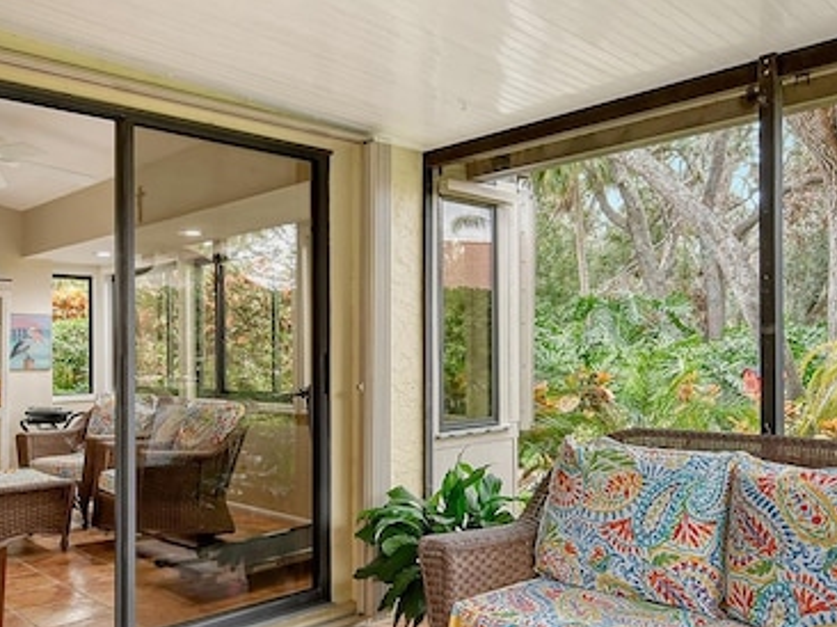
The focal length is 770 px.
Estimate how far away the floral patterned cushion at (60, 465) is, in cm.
532.8
